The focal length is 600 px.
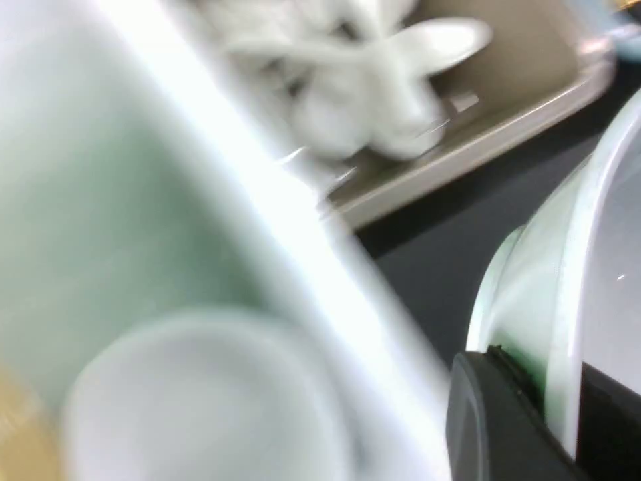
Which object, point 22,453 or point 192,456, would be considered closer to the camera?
point 22,453

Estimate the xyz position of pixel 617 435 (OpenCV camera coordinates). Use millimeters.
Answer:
(43, 28, 89)

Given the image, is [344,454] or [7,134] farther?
[7,134]

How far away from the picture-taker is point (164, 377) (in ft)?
0.950

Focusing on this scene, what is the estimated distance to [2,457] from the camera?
0.199 meters

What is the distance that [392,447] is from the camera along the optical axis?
0.299 meters

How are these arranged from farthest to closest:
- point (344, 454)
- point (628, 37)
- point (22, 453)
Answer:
1. point (628, 37)
2. point (344, 454)
3. point (22, 453)

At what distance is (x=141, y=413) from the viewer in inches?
11.21

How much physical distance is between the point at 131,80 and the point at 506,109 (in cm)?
24.8

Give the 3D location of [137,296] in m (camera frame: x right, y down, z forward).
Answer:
(-0.112, 0.034, 0.363)

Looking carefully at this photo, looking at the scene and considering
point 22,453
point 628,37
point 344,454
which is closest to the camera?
point 22,453

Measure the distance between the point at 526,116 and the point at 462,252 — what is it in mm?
108

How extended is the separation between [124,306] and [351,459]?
0.165m

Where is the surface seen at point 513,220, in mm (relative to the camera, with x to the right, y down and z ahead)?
(128, -13, 412)

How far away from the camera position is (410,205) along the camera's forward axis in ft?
1.310

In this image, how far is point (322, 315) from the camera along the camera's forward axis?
0.288 meters

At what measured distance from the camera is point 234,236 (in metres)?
0.373

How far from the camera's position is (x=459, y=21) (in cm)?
39.7

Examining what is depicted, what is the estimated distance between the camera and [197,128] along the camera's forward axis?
320 millimetres

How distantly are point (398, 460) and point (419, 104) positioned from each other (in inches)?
8.34

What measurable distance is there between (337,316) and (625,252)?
120 mm

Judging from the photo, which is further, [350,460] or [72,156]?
[72,156]

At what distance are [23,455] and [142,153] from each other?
0.212 m
